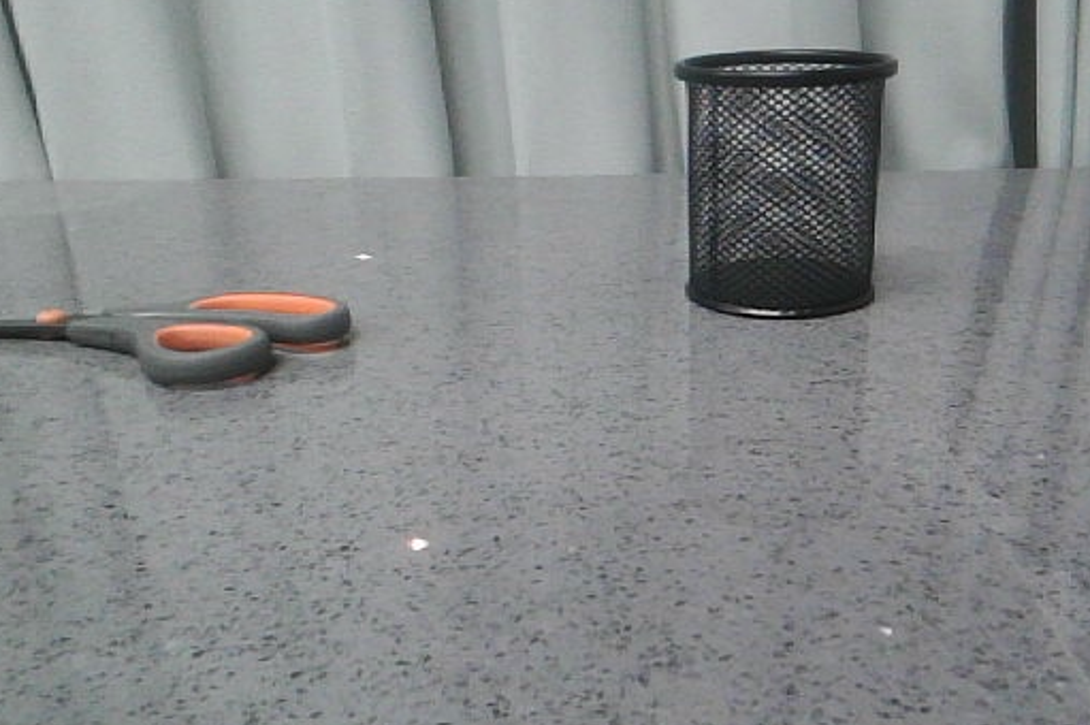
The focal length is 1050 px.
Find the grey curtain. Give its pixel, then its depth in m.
(250, 47), 0.715 m
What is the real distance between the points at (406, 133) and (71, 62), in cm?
21.3
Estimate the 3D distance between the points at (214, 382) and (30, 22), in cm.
46.5
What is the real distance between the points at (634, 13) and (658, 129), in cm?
8.5
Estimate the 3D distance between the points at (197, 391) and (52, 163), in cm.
44.7
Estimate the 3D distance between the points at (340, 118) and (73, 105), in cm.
16.5
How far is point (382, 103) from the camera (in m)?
0.683
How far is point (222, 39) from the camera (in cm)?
71.3
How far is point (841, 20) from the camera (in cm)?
66.7
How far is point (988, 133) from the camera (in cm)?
73.3
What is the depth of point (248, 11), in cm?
70.8
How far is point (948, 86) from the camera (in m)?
0.723
